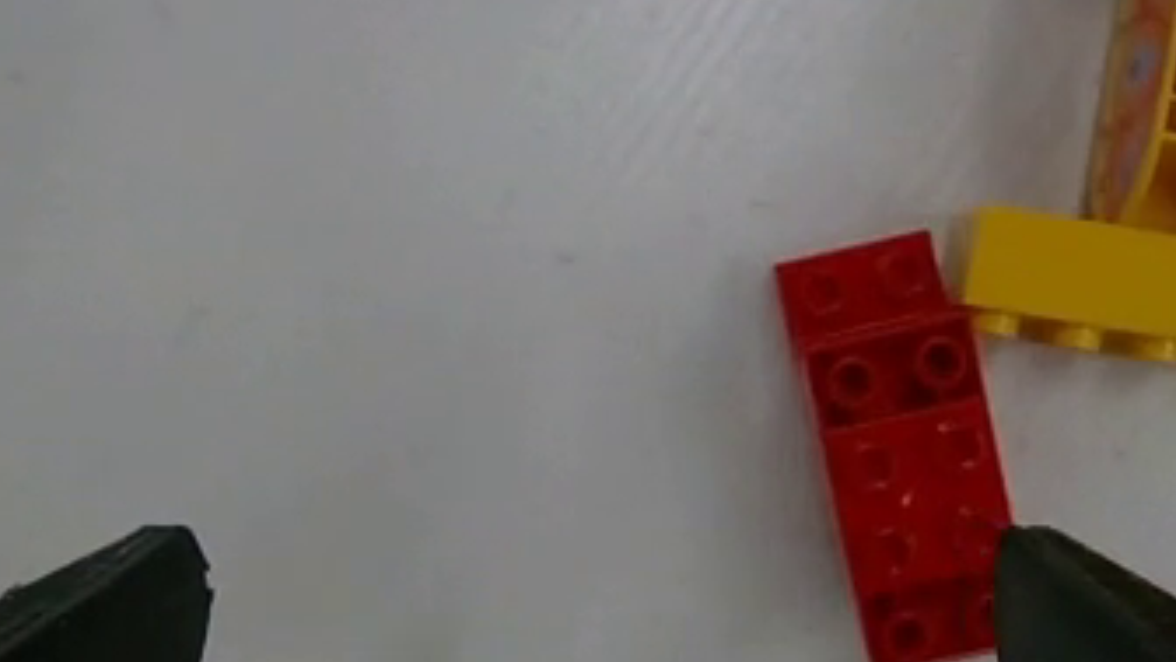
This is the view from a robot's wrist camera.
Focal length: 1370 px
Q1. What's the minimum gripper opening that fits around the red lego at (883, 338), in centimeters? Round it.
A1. I'd say 3 cm.

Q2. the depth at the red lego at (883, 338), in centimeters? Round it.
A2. Its depth is about 25 cm.

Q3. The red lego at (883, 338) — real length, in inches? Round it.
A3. Estimated 3 in.

